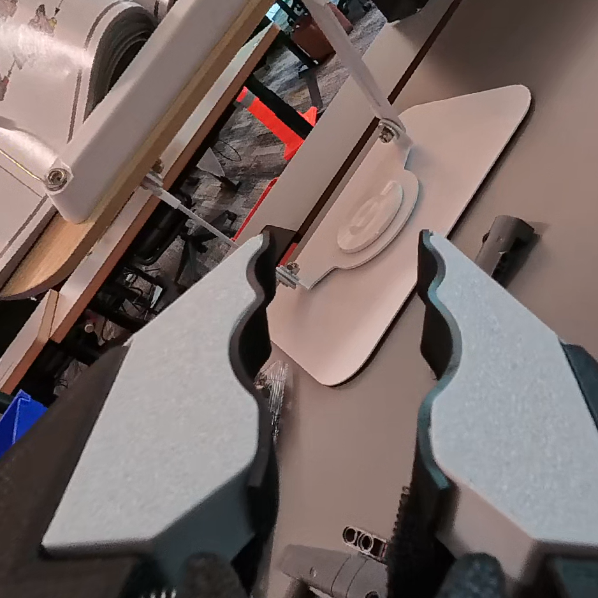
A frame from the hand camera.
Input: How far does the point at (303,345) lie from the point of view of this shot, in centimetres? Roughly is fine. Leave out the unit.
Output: 35
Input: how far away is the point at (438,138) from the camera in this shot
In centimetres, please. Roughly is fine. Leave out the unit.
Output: 36
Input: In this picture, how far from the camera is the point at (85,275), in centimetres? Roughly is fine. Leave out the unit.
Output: 181
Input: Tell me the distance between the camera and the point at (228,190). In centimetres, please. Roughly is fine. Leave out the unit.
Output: 438
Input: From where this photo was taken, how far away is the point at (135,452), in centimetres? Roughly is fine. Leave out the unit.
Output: 8
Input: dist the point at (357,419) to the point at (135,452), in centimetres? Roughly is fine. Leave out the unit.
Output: 21
